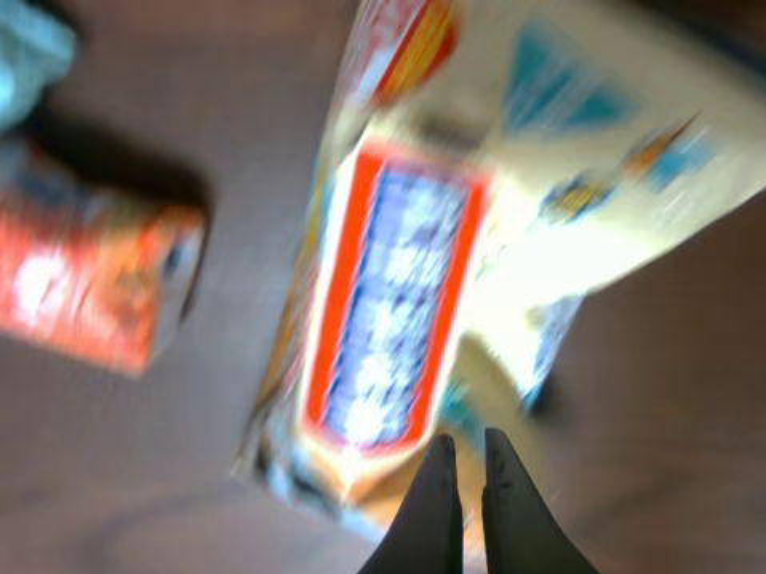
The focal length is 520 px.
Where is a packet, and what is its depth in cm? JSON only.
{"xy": [74, 256], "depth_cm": 14.8}
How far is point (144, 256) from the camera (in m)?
0.160
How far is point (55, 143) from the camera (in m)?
0.171
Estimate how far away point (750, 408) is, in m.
0.224
